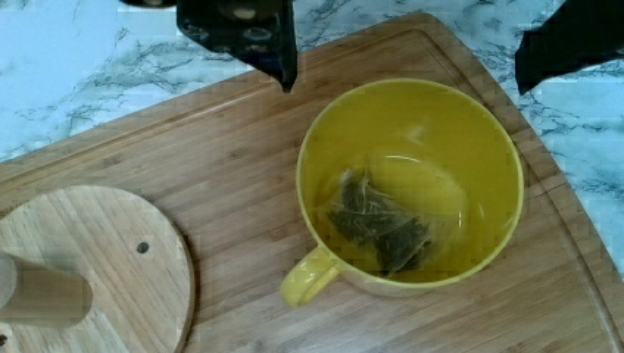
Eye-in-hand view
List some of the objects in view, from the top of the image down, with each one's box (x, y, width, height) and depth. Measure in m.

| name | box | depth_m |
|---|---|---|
| wooden cutting board | [0, 13, 624, 340] | 0.317 |
| yellow mug | [281, 79, 243, 228] | 0.280 |
| tea bag | [325, 169, 109, 106] | 0.265 |
| round wooden stand | [0, 185, 194, 168] | 0.267 |

